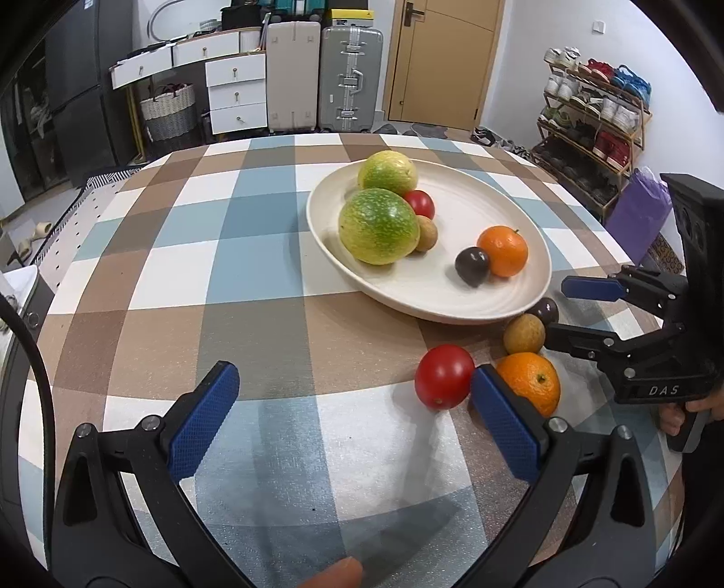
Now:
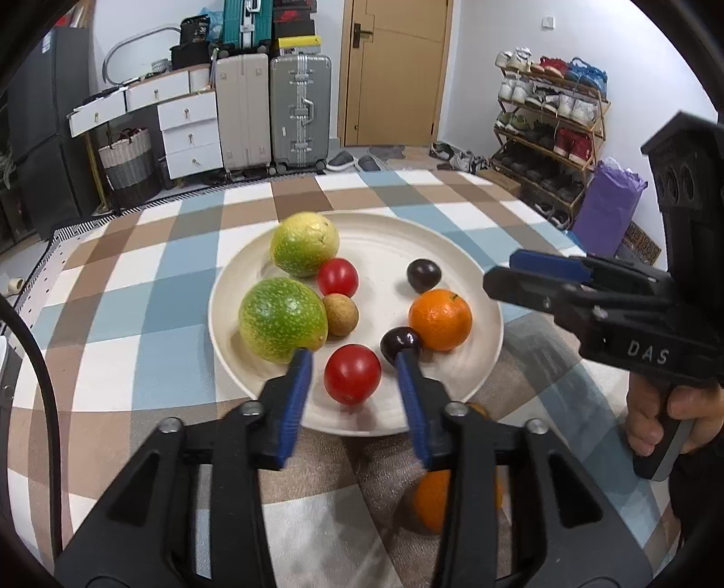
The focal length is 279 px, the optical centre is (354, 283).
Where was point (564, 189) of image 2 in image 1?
[598, 190]
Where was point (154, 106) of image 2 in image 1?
[202, 63]
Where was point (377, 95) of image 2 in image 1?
[425, 74]
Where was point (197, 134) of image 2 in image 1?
[244, 93]
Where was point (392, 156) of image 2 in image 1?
[434, 135]
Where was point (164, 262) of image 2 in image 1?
[239, 185]
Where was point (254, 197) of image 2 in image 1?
[324, 143]
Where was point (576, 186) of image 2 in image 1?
[611, 189]
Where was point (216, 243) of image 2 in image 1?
[294, 173]
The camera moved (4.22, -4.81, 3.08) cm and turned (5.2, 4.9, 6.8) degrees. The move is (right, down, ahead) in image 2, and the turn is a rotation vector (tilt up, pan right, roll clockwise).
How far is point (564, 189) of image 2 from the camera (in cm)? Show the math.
Match in image 1: (598, 190)
Lens distortion: too large to triangulate
Depth by eye ≈ 123.3 cm
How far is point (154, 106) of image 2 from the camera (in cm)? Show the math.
Match in image 1: (202, 63)
Lens distortion: too large to triangulate
Depth by eye ≈ 135.4 cm
